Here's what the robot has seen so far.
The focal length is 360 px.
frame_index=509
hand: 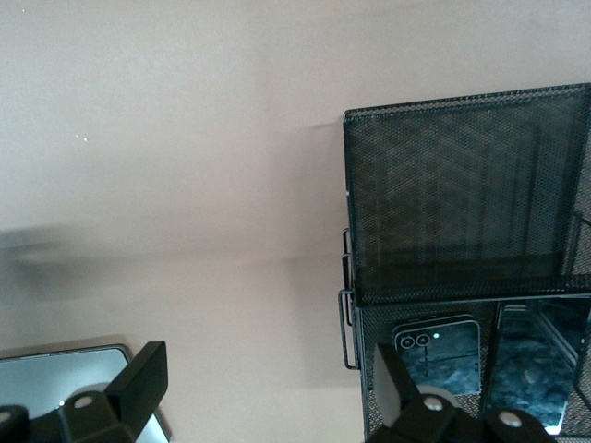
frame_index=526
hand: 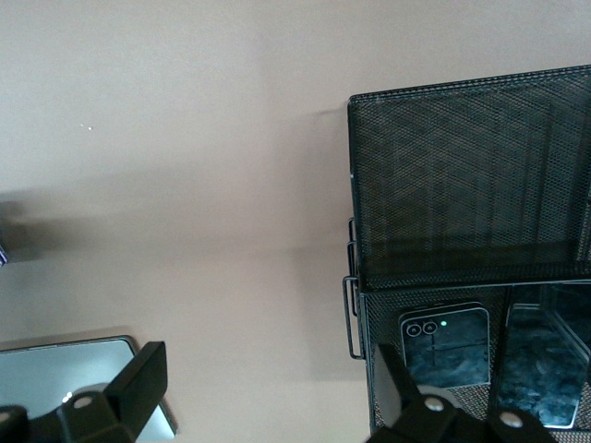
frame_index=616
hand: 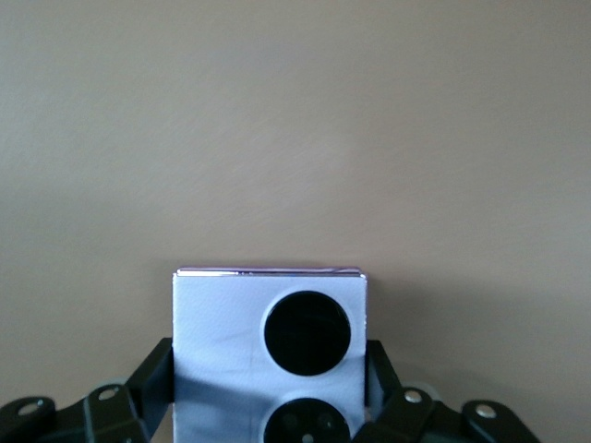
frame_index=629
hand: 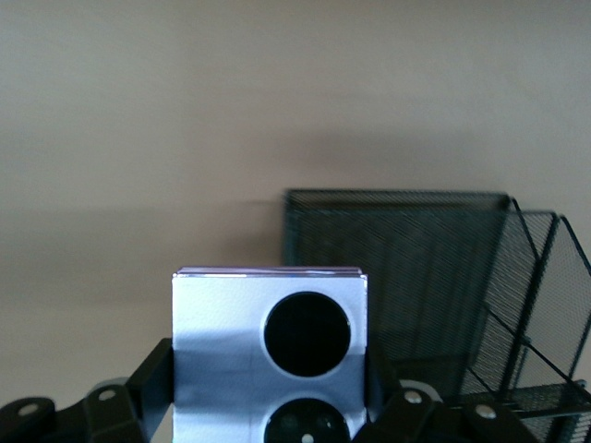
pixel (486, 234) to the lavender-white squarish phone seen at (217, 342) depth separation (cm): 25.2
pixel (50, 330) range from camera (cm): 34.4
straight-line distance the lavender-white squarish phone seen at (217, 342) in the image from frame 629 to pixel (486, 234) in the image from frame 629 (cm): 34.9
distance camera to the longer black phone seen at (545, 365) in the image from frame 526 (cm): 30.1
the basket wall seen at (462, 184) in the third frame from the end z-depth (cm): 38.6
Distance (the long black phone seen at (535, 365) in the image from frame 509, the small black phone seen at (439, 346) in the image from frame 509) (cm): 8.7
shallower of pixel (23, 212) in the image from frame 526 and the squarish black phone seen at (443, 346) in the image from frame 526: squarish black phone seen at (443, 346) in the image from frame 526
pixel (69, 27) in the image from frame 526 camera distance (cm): 37.3
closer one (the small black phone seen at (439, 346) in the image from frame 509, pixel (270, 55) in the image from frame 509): small black phone seen at (439, 346) in the image from frame 509
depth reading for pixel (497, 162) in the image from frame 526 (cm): 37.3
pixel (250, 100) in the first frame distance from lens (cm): 38.0
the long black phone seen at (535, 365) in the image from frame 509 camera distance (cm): 30.8
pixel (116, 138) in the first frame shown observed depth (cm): 40.9
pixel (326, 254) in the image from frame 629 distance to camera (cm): 36.4
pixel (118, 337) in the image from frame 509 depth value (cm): 52.6
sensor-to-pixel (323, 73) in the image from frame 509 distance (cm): 36.3
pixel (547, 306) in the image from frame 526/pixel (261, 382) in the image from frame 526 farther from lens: pixel (261, 382) in the image from frame 526
